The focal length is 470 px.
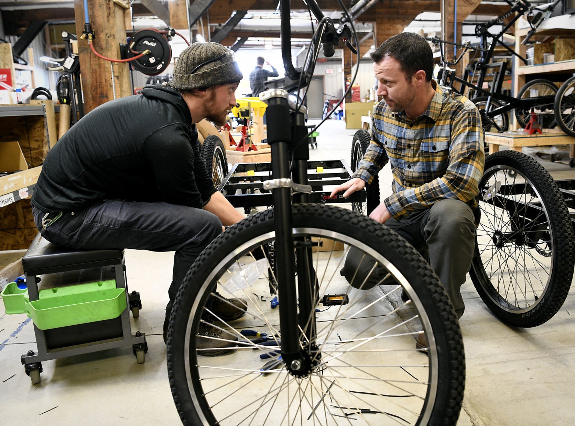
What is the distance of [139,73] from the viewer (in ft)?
59.5

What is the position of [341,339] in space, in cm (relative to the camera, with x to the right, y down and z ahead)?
(20, 48, 178)

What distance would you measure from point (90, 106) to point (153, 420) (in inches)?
105

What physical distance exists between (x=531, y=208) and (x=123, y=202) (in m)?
1.64

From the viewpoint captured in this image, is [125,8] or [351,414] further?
[125,8]

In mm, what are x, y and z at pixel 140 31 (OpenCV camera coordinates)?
(-1057, -1309, 3396)

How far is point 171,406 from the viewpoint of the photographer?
1.42 metres

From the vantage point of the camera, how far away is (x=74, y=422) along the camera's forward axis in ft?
4.46

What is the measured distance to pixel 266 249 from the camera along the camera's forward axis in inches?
63.5

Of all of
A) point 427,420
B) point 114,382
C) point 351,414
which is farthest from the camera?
point 114,382

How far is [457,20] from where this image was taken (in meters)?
6.84

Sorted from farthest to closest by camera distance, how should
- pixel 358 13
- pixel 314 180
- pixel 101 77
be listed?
pixel 358 13 > pixel 101 77 > pixel 314 180

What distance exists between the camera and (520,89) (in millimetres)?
5266

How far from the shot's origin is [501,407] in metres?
1.33

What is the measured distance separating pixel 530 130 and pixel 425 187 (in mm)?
3320

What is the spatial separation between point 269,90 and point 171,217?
2.45 ft

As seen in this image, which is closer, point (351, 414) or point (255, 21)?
point (351, 414)

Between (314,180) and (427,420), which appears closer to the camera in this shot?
(427,420)

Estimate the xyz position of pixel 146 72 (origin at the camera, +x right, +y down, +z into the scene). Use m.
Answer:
(-1.01, -1.01, 3.39)

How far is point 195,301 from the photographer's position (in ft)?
3.41

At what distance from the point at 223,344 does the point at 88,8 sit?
269 cm

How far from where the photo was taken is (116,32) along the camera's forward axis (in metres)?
3.33

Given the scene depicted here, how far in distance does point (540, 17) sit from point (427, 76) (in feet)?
13.0
